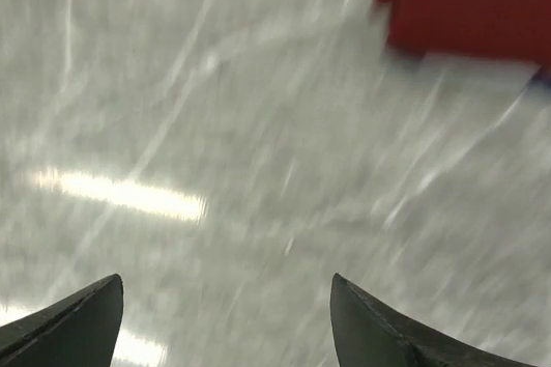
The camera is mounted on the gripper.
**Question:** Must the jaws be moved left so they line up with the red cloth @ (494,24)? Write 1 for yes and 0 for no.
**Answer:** 0

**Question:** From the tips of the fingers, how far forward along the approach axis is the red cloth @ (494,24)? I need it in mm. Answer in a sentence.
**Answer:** I'd say 262 mm.

